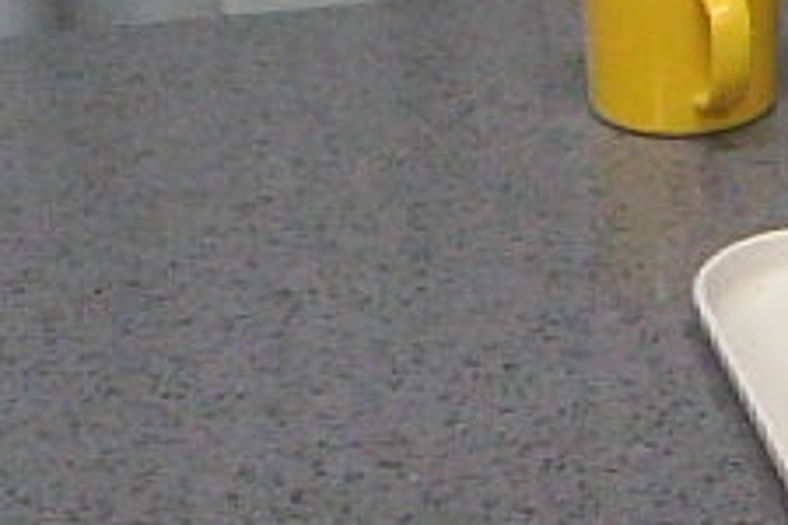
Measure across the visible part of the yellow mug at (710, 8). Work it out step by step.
Physical span: about 6.5 cm
Edge pixels: (586, 8), (779, 8)
Apparent span = 779 - 586 = 193 px
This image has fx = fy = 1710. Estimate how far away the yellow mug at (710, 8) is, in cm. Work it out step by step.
Depth = focal length * physical span / apparent span = 1710 * 6.5 / 193 = 57.6 cm
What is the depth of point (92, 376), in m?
0.463
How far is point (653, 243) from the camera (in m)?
0.520
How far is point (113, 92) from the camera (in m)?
0.645
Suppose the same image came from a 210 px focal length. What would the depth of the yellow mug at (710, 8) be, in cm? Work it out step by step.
Depth = focal length * physical span / apparent span = 210 * 6.5 / 193 = 7.1 cm
